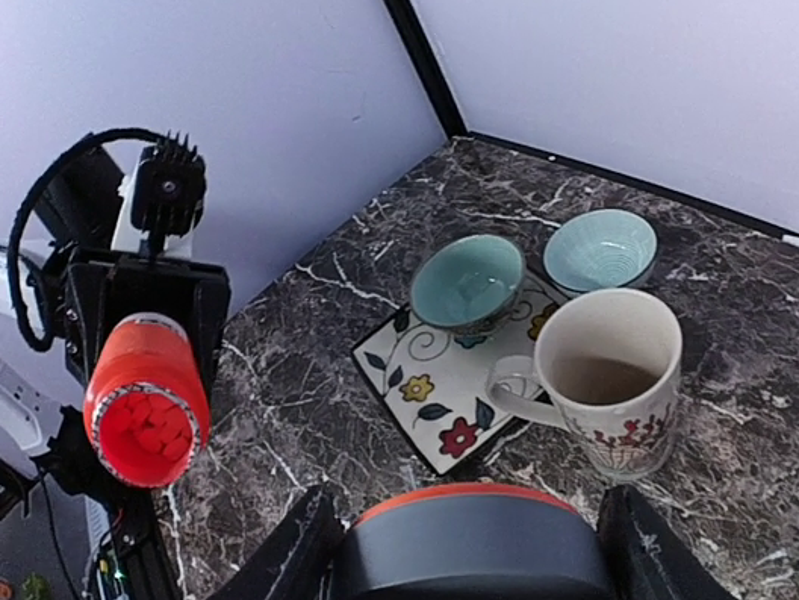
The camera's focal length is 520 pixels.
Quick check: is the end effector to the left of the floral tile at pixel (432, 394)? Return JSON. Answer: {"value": false}
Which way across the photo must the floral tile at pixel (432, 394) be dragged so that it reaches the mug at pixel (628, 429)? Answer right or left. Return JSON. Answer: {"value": "right"}
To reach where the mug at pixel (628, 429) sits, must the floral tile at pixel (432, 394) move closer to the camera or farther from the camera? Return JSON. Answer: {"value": "closer"}
